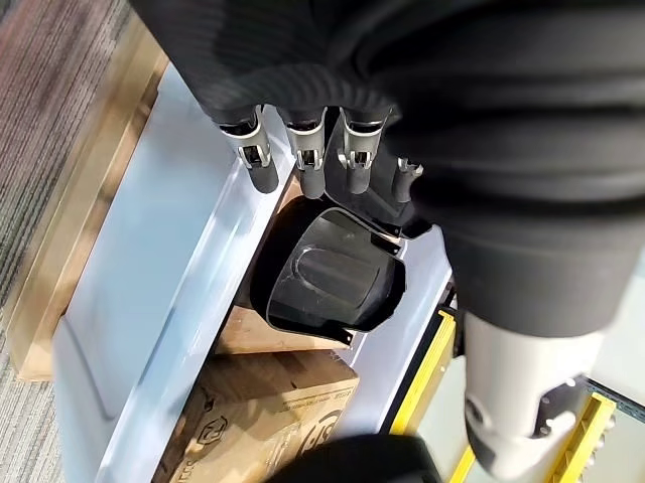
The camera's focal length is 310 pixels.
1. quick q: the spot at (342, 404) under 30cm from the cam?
No.
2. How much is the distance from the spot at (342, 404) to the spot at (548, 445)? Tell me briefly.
Straight-line distance, the spot at (342, 404) to the spot at (548, 445): 42.8cm.
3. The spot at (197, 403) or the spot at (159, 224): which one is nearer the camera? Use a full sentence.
Looking at the spot at (197, 403) and the spot at (159, 224), what sits nearer the lens is the spot at (197, 403).
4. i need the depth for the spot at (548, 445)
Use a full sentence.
The scene depth at the spot at (548, 445) is 7.2cm.
